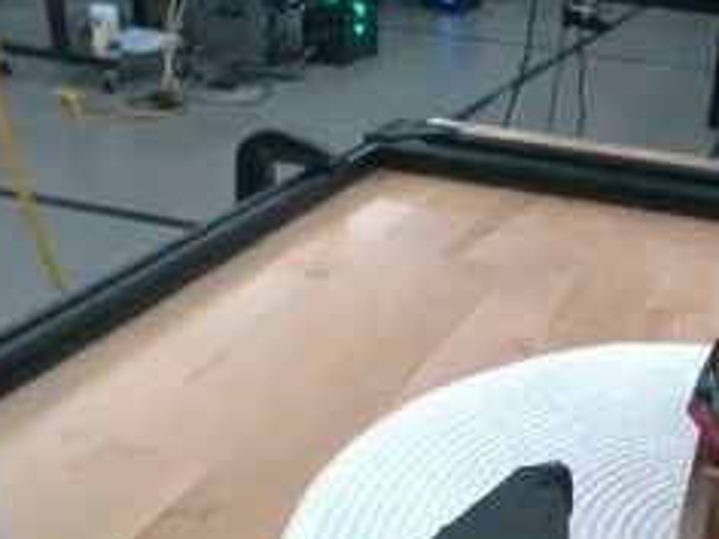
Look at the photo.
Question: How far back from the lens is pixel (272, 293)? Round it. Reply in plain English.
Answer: That's 60 centimetres.

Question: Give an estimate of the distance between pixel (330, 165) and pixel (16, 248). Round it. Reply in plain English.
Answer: ~201 centimetres

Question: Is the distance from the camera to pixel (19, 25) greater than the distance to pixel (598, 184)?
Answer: yep

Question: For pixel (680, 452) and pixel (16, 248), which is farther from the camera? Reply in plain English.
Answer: Pixel (16, 248) is more distant.

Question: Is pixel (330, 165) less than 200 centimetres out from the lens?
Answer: yep

